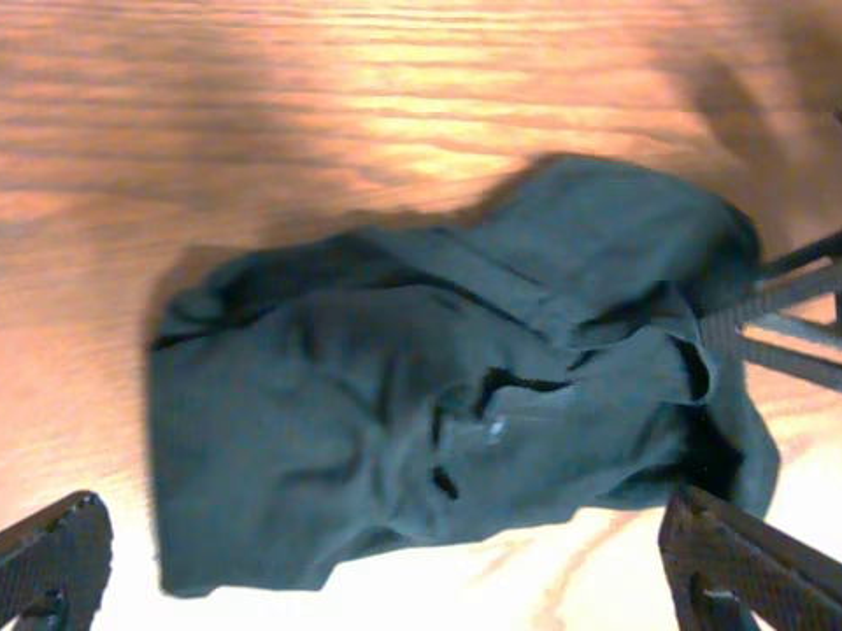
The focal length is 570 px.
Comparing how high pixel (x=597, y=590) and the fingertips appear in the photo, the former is lower.
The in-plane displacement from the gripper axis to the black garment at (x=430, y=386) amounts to 2.4 centimeters to the right and 6.2 centimeters down.
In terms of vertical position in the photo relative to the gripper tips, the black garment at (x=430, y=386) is further up.
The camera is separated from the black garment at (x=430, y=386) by 24.4 centimeters.
